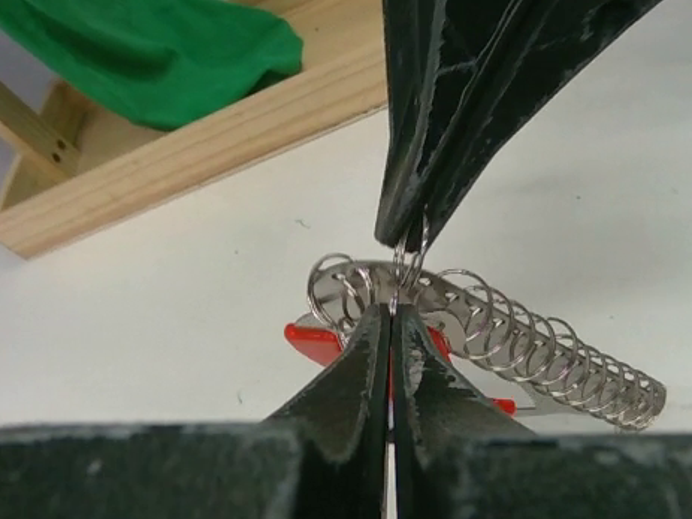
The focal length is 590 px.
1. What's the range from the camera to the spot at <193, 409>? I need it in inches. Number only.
15.3
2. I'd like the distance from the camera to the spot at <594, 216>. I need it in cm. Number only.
33.0
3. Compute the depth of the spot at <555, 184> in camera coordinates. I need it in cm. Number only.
35.6
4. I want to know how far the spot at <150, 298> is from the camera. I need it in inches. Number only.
18.6
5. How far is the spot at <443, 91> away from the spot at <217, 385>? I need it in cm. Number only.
31.2
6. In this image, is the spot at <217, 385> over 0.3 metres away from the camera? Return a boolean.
true
